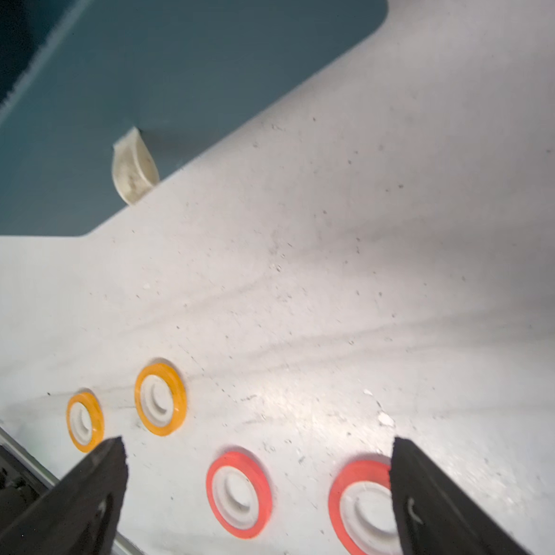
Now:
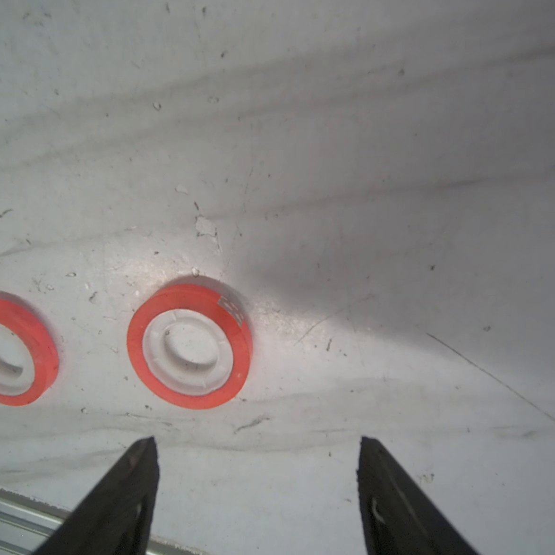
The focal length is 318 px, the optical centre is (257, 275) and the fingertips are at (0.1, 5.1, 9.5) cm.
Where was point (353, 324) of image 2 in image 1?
[532, 520]
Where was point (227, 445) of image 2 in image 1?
out of view
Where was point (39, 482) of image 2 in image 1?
out of view
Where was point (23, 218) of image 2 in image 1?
[262, 401]
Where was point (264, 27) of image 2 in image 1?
[420, 301]
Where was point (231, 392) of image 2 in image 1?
out of view
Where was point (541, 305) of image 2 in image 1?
out of view
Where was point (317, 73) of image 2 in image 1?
[461, 326]
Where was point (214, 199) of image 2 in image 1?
[392, 401]
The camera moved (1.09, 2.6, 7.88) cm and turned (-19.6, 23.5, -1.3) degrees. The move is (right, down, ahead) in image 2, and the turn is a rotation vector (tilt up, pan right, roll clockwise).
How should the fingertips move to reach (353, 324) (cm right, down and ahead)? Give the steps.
In image 1: (532, 520)
Lens distortion: small, but non-square pixels can throw off triangulation
Depth by eye ~ 12.7 cm
Right of the camera ~ 3.8 cm
Down from the camera ~ 1.8 cm
Offset = (right, down, depth) - fingertips = (3.8, 1.8, 12.7) - (0.1, 5.1, 9.5) = (3.7, -3.3, 3.2) cm
Would the fingertips close on that exact spot? no
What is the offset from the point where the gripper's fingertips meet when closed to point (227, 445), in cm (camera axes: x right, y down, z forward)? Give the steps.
In image 1: out of view, so can't triangulate
Depth by eye ~ 15.7 cm
Right of the camera ~ -1.4 cm
Down from the camera ~ 7.8 cm
Offset = (right, down, depth) - fingertips = (-1.4, 7.8, 15.7) - (0.1, 5.1, 9.5) = (-1.5, 2.7, 6.2) cm
Would the fingertips close on that exact spot? no
